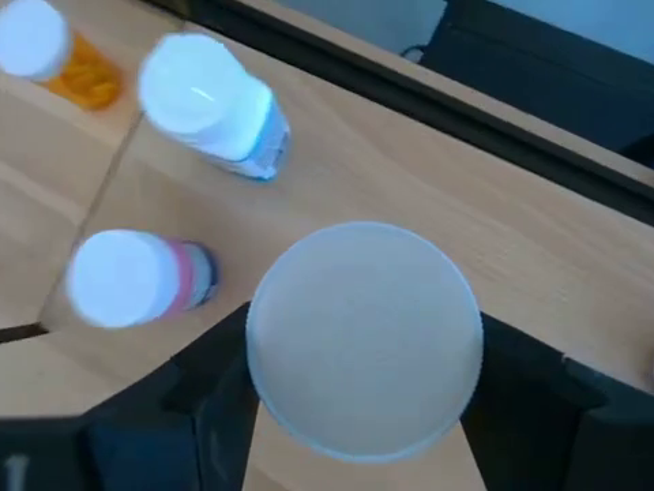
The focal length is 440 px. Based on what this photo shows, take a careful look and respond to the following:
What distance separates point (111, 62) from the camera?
0.968 ft

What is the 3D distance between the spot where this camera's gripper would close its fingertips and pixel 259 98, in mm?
110

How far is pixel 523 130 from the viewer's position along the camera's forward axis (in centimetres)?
25.5

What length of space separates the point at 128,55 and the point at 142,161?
0.329ft

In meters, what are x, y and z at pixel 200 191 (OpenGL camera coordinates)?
(-0.070, 0.030, -0.242)

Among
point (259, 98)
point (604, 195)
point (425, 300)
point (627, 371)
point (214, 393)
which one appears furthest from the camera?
point (604, 195)

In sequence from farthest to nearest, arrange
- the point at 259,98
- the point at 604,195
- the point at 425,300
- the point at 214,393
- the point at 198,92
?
the point at 604,195
the point at 259,98
the point at 198,92
the point at 425,300
the point at 214,393

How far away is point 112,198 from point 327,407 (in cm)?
21.3

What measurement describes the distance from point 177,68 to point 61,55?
129 mm

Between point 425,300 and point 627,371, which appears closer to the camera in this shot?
point 425,300

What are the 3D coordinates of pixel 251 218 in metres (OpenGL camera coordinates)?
(-0.041, 0.015, -0.240)

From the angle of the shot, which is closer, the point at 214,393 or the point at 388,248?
the point at 214,393

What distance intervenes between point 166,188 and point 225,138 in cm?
8.7

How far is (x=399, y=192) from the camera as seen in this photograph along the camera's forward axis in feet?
0.762

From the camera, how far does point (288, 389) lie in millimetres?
82

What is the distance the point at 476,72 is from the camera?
0.595m

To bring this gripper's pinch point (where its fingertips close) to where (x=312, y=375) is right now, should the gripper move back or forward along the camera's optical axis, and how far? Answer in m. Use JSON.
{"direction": "back", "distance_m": 0.027}

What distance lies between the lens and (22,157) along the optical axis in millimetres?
299

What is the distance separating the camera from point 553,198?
226 mm

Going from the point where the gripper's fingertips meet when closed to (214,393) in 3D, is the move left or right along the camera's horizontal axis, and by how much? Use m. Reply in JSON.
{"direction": "left", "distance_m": 0.022}

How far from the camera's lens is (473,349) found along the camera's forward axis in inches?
3.24

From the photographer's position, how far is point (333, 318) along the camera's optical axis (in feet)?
0.275

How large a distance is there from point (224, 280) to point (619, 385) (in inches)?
7.83

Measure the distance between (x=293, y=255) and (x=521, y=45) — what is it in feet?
2.083

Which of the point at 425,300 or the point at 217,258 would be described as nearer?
the point at 425,300

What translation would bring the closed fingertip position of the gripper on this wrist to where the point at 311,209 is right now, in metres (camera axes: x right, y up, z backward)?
(-0.015, 0.038, -0.128)

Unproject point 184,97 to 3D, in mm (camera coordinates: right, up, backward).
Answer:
(-52, 53, -157)
